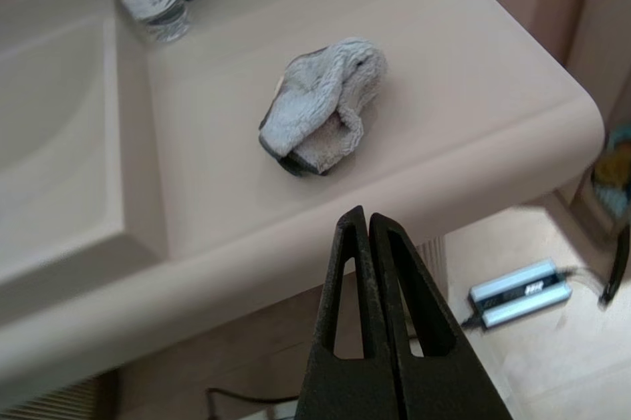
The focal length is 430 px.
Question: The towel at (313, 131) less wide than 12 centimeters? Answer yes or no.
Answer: Yes.

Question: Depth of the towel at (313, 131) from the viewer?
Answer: 13.3 inches.

